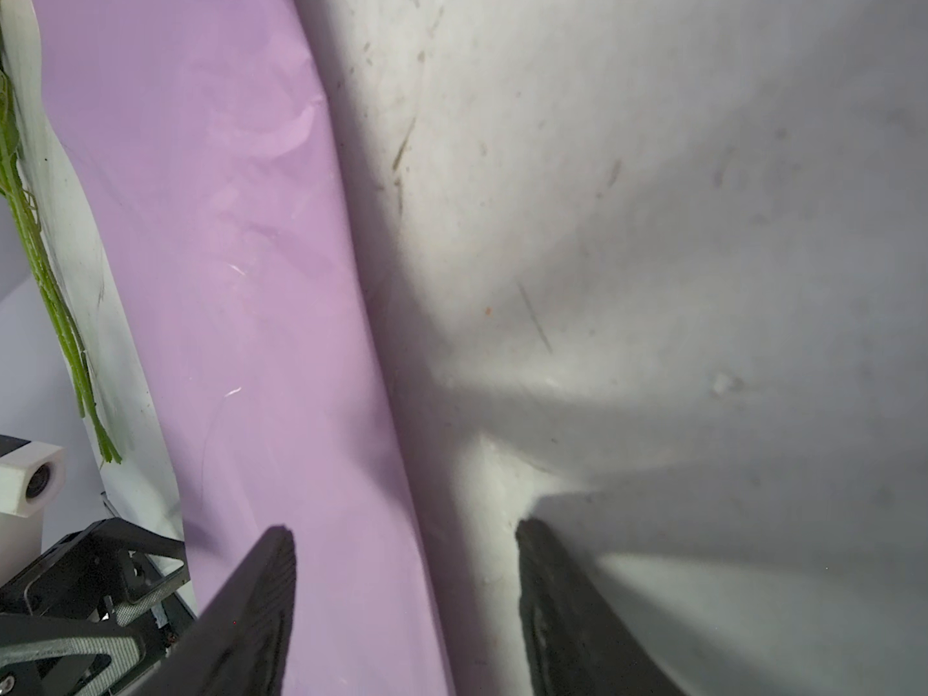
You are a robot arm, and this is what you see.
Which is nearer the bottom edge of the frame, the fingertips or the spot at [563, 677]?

the spot at [563, 677]

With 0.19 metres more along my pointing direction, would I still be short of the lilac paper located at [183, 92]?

no

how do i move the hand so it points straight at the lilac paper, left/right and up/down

0.064 metres left, 0.080 metres up

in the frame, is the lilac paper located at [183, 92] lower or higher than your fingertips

higher

